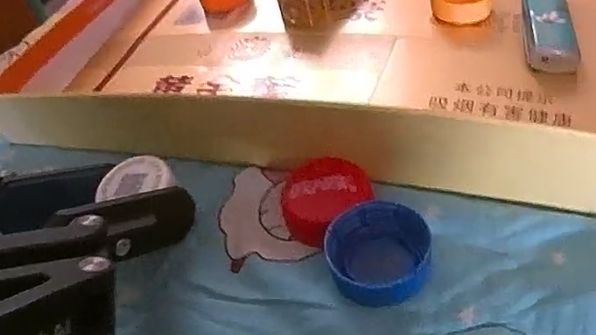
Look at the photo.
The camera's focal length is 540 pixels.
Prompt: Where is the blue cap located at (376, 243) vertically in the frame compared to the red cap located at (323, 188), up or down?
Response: Down.

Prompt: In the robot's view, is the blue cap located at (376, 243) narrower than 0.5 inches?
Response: No.

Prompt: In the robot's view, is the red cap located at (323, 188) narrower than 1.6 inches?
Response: Yes.

